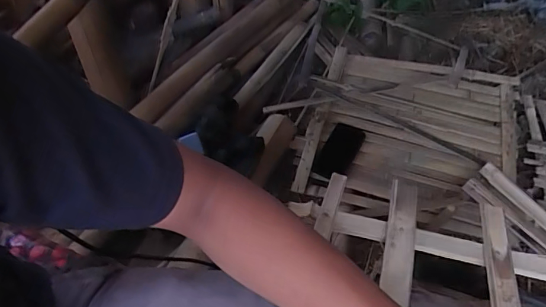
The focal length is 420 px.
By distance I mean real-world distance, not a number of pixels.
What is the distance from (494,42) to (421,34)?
0.305m

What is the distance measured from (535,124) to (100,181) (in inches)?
52.00

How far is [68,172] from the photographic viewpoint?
0.264 metres

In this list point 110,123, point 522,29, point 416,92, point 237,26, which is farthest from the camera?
point 522,29

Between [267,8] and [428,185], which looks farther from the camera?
[267,8]

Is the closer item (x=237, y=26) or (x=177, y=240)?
(x=177, y=240)

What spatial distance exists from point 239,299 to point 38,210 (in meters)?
0.202

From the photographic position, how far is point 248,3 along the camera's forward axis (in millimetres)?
1339

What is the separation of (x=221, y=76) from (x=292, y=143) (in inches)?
9.88

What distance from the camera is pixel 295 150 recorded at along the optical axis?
3.405ft

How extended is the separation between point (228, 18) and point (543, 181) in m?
0.968

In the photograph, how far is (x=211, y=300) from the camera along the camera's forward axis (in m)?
0.399

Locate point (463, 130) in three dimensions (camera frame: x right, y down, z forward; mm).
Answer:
(486, -60, 1073)

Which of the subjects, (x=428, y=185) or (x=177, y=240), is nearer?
(x=177, y=240)

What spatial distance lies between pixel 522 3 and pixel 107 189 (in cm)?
192.7

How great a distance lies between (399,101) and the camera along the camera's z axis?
3.655 ft

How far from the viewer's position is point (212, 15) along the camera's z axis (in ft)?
4.175

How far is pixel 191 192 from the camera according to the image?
0.356 metres

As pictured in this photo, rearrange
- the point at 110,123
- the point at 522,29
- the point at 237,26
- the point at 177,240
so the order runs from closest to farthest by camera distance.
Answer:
the point at 110,123 < the point at 177,240 < the point at 237,26 < the point at 522,29

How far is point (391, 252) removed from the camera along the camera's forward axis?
0.438 m

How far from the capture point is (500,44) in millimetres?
1526

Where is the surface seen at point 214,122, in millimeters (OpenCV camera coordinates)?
(-142, -76, 1026)

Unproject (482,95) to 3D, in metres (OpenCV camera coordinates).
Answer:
(0.578, -0.159, 1.164)
